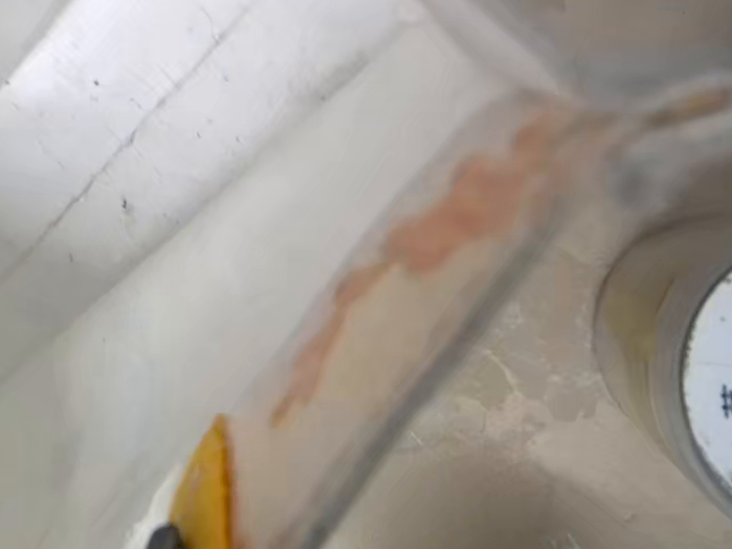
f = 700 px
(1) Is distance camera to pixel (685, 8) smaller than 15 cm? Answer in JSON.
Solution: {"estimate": false}
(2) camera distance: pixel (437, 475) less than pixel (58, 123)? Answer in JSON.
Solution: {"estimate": false}
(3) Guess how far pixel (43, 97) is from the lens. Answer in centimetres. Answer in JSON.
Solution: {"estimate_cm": 19.2}
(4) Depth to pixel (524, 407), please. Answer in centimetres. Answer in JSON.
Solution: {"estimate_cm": 29.9}
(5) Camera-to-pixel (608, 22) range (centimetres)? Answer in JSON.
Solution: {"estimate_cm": 29.2}
